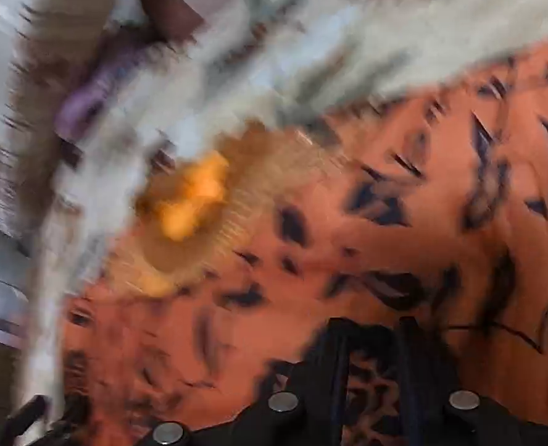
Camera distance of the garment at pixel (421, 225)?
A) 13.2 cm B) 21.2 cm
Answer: A
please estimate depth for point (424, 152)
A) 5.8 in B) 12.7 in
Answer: A
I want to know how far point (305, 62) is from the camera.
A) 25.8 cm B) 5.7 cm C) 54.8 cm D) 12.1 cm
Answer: A
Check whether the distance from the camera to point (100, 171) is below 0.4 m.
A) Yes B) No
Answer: B
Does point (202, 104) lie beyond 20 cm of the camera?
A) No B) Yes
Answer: B
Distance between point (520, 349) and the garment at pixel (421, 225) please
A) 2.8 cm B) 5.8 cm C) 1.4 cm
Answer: B
